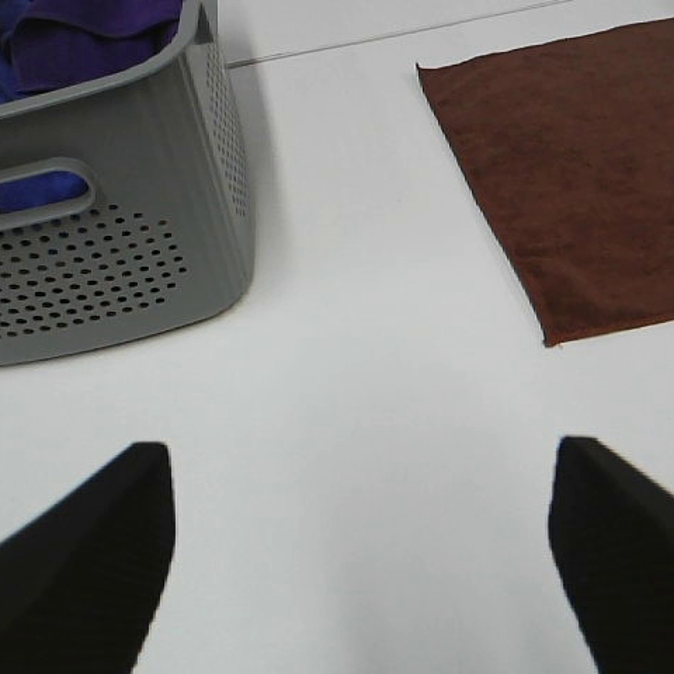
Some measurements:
sideways alignment to the basket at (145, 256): Left: 0.123 m.
the basket observed depth: 0.413 m.
